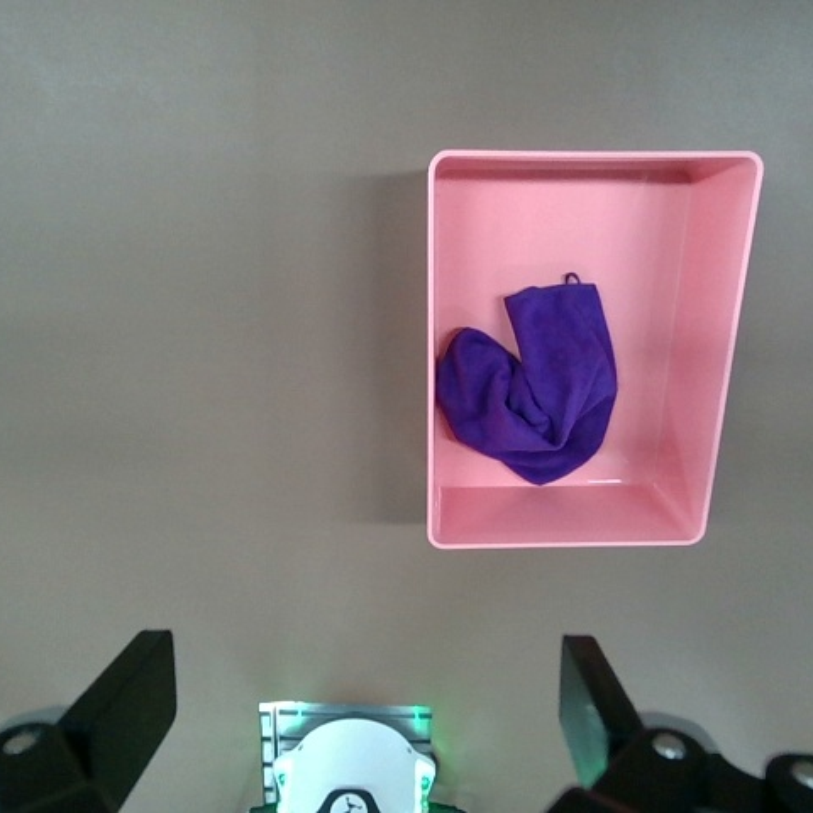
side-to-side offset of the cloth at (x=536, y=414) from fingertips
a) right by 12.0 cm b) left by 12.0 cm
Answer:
a
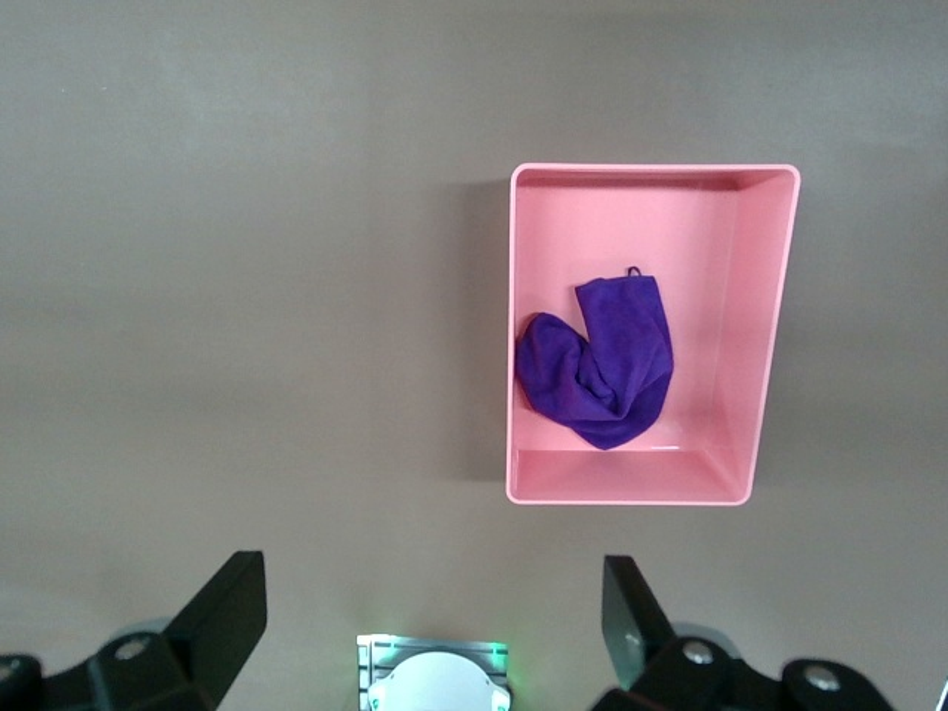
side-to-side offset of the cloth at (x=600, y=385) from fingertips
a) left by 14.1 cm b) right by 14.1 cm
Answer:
b
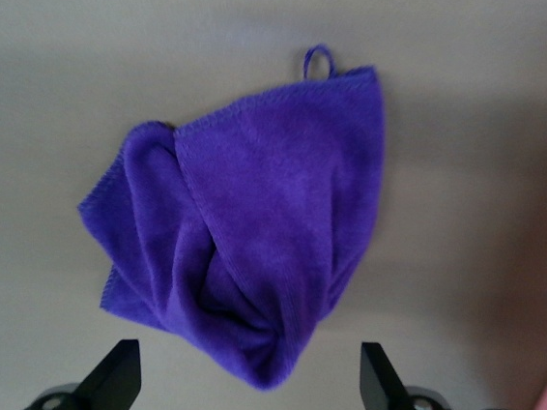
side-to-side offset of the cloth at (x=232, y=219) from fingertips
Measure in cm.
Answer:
left by 1.2 cm
